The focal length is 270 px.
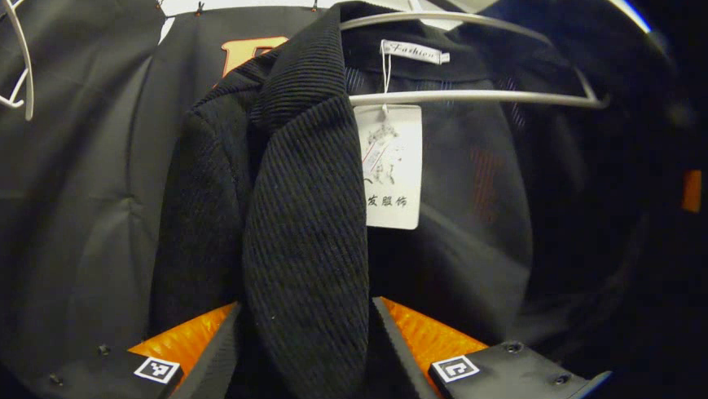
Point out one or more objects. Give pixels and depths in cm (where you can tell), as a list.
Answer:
- empty hanger [9, 77]
- black jacket [294, 215]: 11.4 cm
- paper tag [390, 166]: 15.7 cm
- white hanger [481, 97]

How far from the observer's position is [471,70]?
16.4cm

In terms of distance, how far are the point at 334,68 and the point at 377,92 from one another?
4.7 centimetres

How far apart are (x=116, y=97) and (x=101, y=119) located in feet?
0.389

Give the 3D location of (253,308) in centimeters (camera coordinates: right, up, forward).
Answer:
(-4.3, -5.7, 10.3)

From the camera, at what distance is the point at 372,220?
15.4cm

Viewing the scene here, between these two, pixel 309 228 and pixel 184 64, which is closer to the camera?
pixel 309 228

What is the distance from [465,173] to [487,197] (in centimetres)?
2.2

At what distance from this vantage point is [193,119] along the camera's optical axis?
0.447 feet

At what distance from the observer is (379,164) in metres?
0.159

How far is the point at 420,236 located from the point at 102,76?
978 mm

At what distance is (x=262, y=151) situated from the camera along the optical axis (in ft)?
0.459

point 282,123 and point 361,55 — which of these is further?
point 361,55

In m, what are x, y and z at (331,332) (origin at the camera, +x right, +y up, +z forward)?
(-0.007, -0.065, 0.099)

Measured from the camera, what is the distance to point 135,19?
18.63 inches

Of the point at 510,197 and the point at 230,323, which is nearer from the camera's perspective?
the point at 230,323

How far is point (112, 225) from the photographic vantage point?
558mm

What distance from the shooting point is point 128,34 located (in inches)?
18.65
